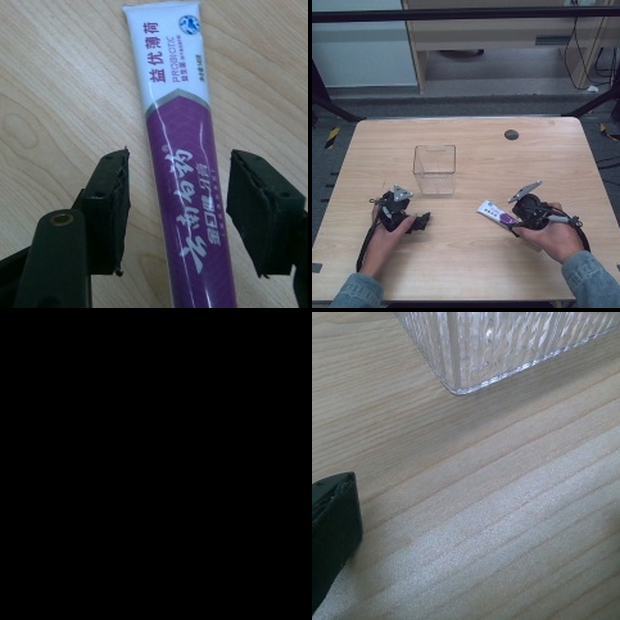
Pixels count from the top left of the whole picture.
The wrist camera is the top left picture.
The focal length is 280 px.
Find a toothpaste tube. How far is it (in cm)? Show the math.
Location: (180, 159)
Opposite edges: (153, 160), (216, 152)
Apparent size = sqrt((216 - 153)^2 + (160 - 152)^2) = 64 px
Real size: about 3.2 cm
Depth = focal length * real size / apparent size = 280 * 3.2 / 64 = 14.0 cm
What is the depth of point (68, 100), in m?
0.158
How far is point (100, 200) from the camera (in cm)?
7.0
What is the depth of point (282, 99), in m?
0.161
